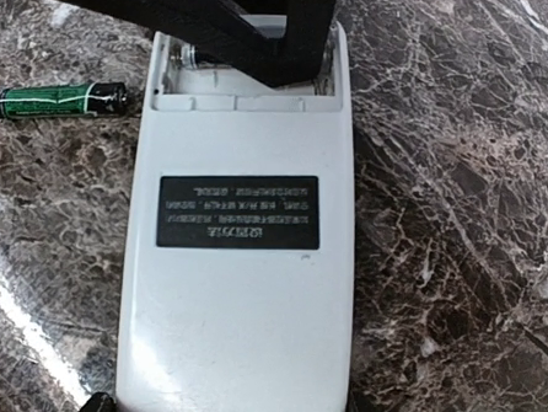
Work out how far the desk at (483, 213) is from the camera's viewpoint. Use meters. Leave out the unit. 0.12
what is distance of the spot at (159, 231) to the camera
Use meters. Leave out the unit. 0.09
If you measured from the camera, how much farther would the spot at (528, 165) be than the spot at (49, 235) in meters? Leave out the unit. 0.02
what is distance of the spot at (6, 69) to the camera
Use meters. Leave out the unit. 0.12
